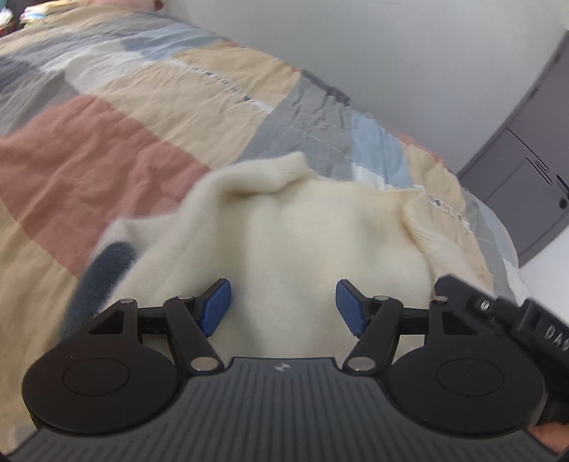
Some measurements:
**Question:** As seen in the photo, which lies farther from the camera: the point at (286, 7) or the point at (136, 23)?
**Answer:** The point at (286, 7).

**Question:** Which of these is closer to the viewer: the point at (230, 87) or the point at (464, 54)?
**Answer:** The point at (230, 87).

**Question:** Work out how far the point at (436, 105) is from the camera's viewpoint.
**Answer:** 130.9 centimeters.

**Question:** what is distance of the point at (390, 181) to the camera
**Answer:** 44.4 centimeters.

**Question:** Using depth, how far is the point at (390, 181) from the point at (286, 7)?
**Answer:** 123.7 centimeters.

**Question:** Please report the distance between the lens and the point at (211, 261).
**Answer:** 16.4 centimeters.

